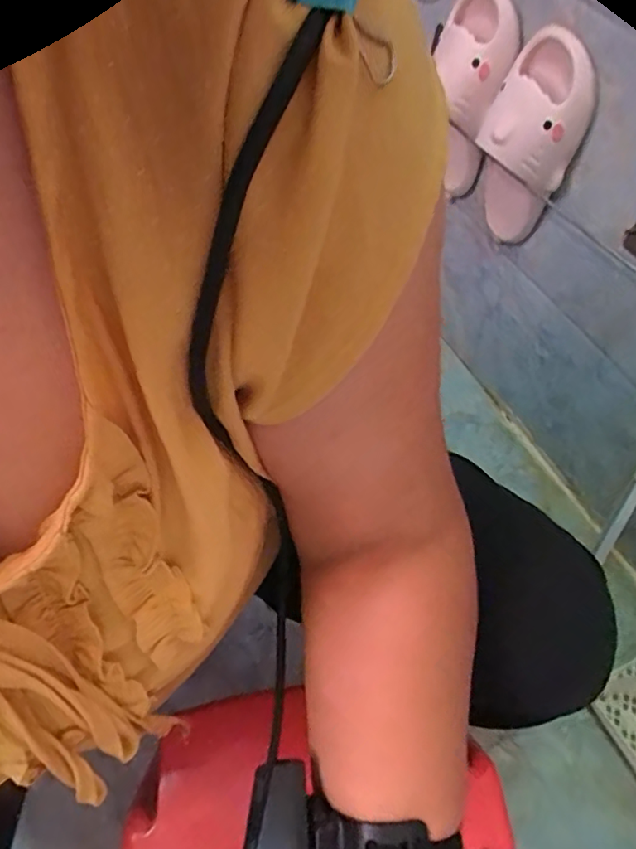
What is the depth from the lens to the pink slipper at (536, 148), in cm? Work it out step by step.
Edge pixels: (578, 38), (486, 224)
True span parallel to the image plane ≈ 26.1 cm
Apparent span = √((578 - 486)² + (224 - 38)²) = 208 px
Focal length ≈ 540 px
Depth = focal length × true span / apparent span = 540 × 26.1 / 208 = 67.8 cm
